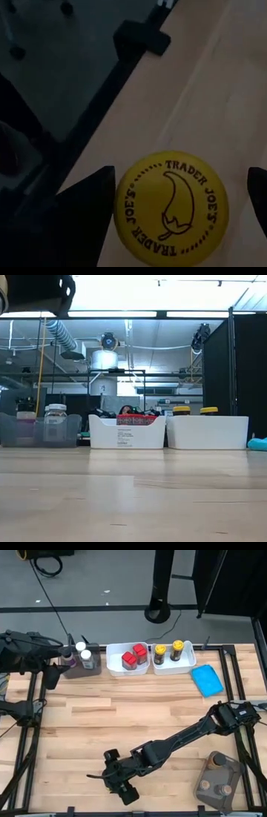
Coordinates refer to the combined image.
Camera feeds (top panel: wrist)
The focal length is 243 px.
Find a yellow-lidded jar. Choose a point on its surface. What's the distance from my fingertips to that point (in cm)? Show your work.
Where the fingertips would meet: at (186, 176), depth ≈ 10.9 cm
Yellow-lidded jar: at (171, 206), depth ≈ 8.8 cm
Ahead = object depth - fingertip depth = 8.8 - 10.9 = -2.1 cm
Right of the fingertips ≈ -0.8 cm
Down from the fingertips ≈ 0.8 cm
Straight-line distance = sqrt(ahead^2 + right^2 + down^2) = sqrt((-2.1)^2 + (-0.8)^2 + 0.8^2) = 2.4 cm
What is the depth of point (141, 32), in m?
0.268
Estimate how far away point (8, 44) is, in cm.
130.8
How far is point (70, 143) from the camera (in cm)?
22.8
